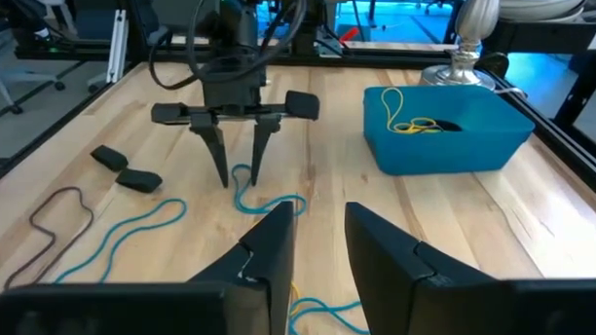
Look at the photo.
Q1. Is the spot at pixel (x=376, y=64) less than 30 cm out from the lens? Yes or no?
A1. No.

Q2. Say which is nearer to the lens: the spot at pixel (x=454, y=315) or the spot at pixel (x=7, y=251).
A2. spot at pixel (x=454, y=315)

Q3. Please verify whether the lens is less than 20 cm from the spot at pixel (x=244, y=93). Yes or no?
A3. No.

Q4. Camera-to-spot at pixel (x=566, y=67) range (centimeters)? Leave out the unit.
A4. 272.2

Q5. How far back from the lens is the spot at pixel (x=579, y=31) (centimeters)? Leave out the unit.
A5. 104.8

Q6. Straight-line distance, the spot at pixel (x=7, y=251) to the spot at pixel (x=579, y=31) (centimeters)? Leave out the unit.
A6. 152.4

